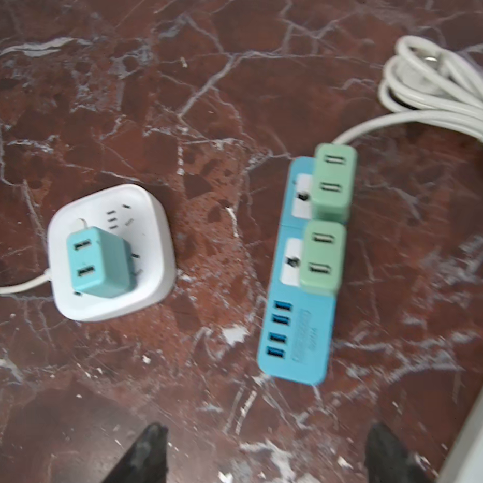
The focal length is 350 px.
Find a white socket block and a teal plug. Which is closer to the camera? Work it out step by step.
White socket block: at (125, 210), depth ≈ 29.9 cm
Teal plug: at (100, 262), depth ≈ 24.2 cm
Depths: 24.2 < 29.9
Closer to the camera: teal plug
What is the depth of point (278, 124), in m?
0.33
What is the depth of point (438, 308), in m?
0.27
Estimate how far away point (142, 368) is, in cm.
29.6
